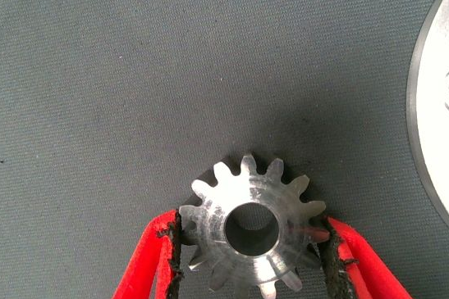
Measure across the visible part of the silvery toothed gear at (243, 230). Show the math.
Real size ≈ 3.5 cm
Opposite edges: (187, 240), (307, 220)
Apparent size = √((307 − 187)² + (240 − 220)²) = 122 px
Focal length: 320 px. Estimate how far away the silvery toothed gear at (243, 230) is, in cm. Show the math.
Depth = focal length × real size / apparent size = 320 × 3.5 / 122 = 9.2 cm
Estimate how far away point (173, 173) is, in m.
0.114
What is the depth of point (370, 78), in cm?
10.6
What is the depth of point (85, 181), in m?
0.117
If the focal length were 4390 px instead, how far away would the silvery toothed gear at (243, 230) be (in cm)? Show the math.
Depth = focal length × real size / apparent size = 4390 × 3.5 / 122 = 125.9 cm
